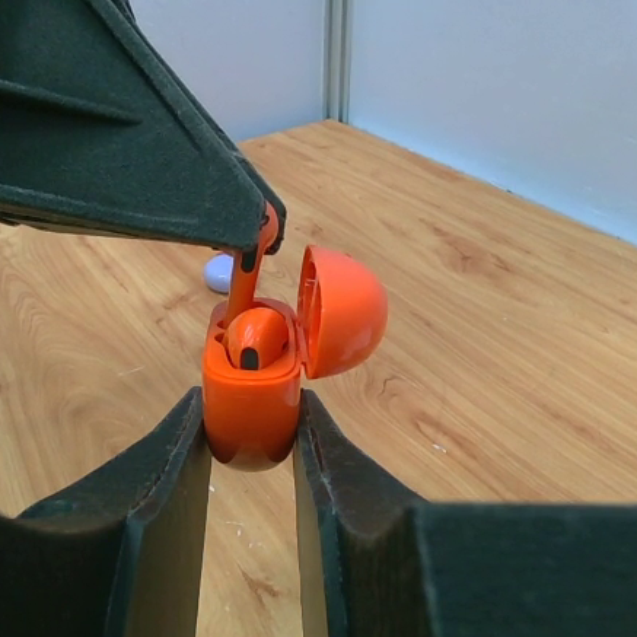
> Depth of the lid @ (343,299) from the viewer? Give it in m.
0.109m
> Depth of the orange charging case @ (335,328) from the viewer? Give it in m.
0.107m
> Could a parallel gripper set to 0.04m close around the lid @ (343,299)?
yes
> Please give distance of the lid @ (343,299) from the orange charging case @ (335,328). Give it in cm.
0.6cm
